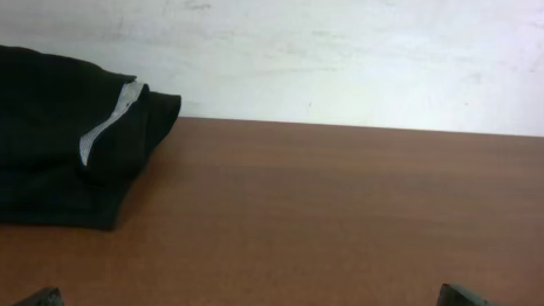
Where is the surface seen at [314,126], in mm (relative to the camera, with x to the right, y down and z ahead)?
(69, -43, 635)

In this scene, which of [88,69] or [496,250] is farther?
[88,69]

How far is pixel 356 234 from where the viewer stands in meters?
0.40

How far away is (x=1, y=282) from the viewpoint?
290mm

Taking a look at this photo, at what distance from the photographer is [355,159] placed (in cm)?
54.8

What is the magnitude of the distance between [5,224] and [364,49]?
20.42 inches

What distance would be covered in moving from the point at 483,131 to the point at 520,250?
1.090 ft

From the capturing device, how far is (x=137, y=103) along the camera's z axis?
1.539ft

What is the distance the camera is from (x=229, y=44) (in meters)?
0.57

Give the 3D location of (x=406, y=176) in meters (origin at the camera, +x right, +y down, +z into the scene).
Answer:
(0.180, 0.033, 0.518)

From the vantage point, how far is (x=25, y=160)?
1.043ft

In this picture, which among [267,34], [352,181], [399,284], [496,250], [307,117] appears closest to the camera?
[399,284]

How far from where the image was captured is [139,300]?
29.1cm

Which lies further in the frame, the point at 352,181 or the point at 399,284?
the point at 352,181

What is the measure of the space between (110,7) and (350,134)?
40.4 cm

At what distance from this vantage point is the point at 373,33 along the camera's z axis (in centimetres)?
58.4

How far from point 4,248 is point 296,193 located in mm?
301

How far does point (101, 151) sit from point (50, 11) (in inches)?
11.59

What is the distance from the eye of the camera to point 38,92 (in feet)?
1.42

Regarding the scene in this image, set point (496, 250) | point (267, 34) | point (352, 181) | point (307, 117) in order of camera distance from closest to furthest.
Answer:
point (496, 250), point (352, 181), point (267, 34), point (307, 117)

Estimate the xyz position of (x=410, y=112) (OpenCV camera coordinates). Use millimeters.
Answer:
(231, -67, 652)

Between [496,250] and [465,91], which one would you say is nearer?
[496,250]

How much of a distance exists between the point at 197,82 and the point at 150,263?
0.34m
